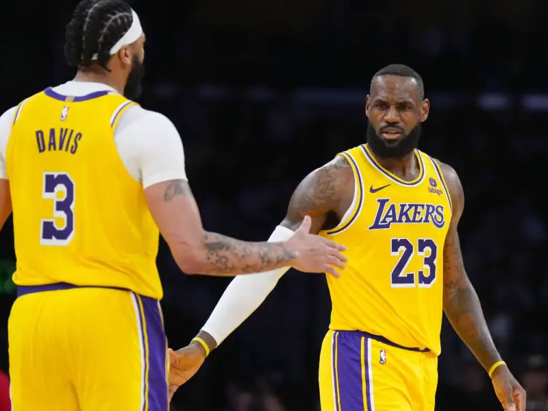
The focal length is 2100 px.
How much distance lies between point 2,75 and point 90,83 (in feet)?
74.0

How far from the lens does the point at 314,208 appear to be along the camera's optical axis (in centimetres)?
1025

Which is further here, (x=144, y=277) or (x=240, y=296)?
(x=240, y=296)

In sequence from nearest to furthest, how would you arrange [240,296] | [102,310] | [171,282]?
[102,310], [240,296], [171,282]

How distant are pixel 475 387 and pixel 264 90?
9466mm

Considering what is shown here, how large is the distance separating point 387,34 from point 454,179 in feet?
69.7

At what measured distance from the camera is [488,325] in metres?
25.1

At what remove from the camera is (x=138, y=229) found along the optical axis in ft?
24.9

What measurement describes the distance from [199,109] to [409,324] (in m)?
19.9

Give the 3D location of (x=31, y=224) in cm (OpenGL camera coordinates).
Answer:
(-88, -7, -757)

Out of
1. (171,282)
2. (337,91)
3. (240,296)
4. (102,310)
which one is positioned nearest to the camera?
(102,310)

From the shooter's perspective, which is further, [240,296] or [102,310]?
[240,296]

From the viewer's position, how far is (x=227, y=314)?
1033 cm

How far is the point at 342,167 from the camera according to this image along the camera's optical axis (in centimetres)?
1053

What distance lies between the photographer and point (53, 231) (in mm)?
7502

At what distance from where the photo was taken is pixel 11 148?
25.3 feet

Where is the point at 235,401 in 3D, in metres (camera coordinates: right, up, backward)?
(-0.39, -2.02, -21.54)

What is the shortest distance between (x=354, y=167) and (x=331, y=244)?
2666mm

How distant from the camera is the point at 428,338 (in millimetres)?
10138

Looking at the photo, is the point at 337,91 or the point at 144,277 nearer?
the point at 144,277

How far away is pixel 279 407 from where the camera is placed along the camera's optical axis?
20.2 m

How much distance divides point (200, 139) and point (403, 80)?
61.2ft

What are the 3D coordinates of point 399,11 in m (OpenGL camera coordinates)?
(2.06, 3.21, -34.61)
